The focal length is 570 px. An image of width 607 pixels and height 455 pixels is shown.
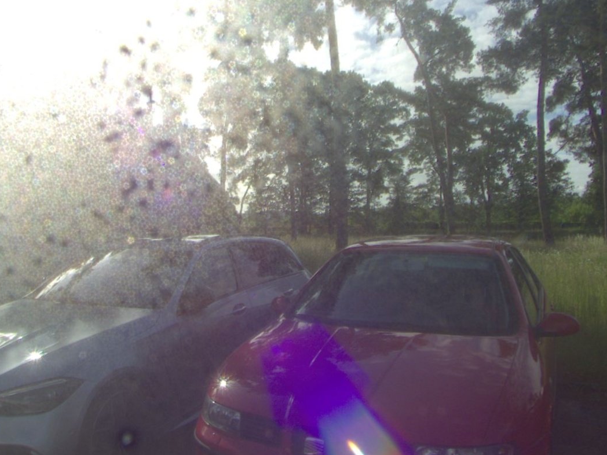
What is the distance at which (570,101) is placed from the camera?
4919cm

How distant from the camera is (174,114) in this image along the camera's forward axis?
40.4 feet

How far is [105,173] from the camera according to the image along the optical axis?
409 inches

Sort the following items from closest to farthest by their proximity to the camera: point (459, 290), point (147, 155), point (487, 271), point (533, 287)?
point (487, 271) < point (533, 287) < point (459, 290) < point (147, 155)

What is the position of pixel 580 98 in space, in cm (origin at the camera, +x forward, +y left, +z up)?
(4352, -1892, 868)

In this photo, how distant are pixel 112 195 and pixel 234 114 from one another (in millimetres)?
3369

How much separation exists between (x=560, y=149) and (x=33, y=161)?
41708 millimetres

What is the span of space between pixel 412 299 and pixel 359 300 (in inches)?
17.3

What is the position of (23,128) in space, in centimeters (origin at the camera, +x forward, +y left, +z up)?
(971, 508, 175)

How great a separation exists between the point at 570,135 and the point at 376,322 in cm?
5117

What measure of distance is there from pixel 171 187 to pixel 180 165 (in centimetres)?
185

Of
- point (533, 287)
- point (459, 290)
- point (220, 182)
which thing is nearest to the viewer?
point (533, 287)

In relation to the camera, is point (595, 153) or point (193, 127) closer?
point (193, 127)

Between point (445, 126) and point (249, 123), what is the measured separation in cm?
3916

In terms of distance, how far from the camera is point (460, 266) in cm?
394

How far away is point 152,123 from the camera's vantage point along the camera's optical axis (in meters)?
11.3

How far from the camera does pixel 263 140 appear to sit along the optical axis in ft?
177

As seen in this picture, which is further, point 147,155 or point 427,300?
point 147,155

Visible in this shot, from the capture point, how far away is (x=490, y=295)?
5252 millimetres

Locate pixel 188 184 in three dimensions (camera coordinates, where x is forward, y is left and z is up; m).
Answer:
(15.51, 3.21, 1.16)

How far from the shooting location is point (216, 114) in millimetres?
12622

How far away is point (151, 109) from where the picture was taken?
1067 centimetres

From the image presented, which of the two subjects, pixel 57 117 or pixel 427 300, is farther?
pixel 57 117
